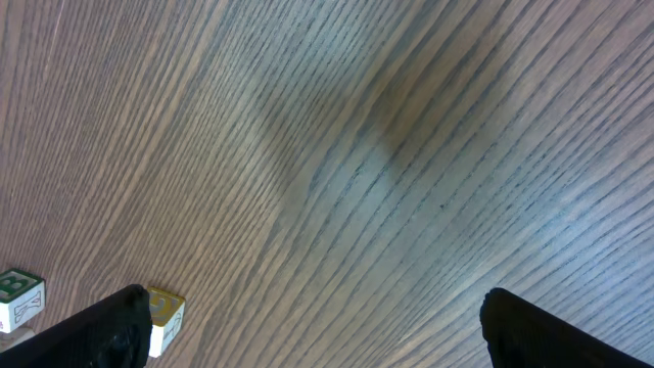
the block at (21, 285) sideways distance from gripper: 237 mm left.
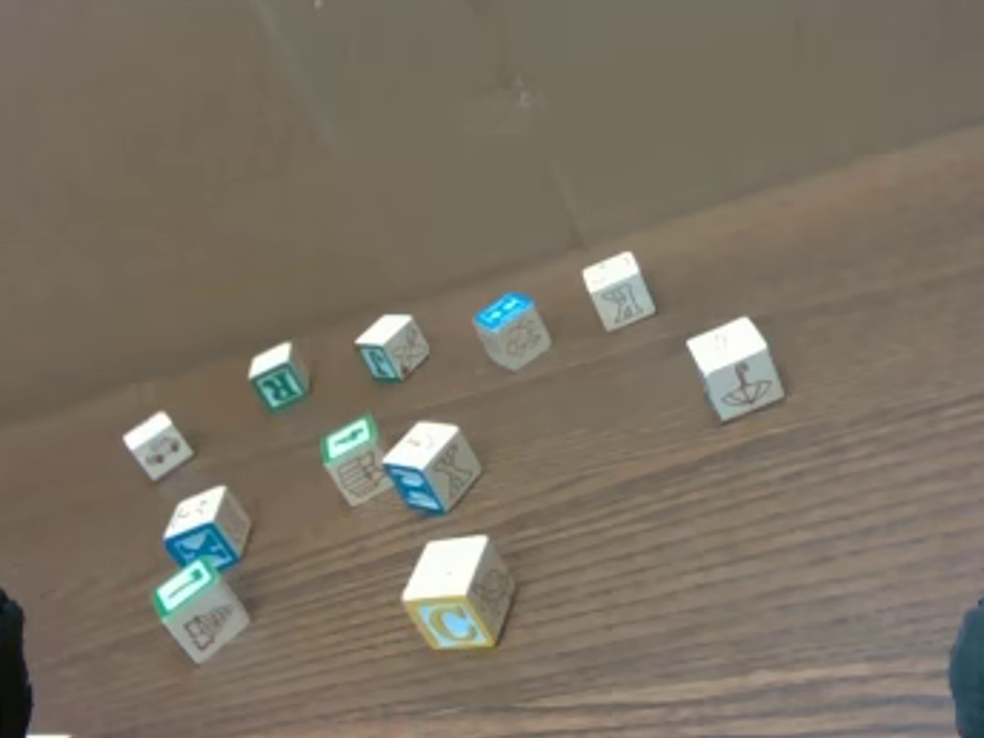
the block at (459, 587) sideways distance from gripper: 21 mm left.
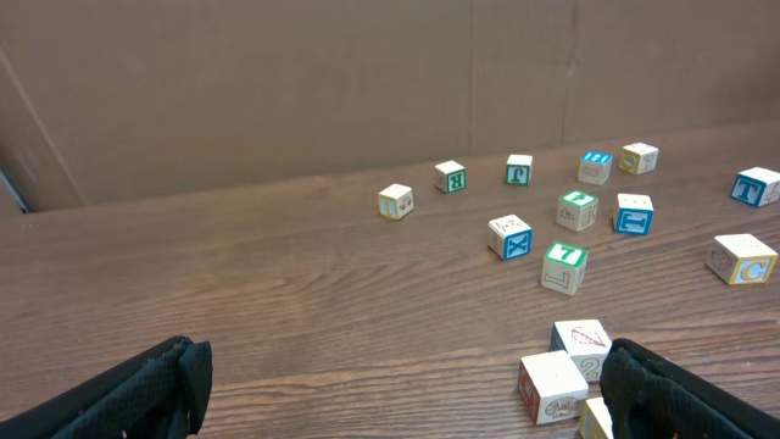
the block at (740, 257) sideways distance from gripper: 280 mm right.
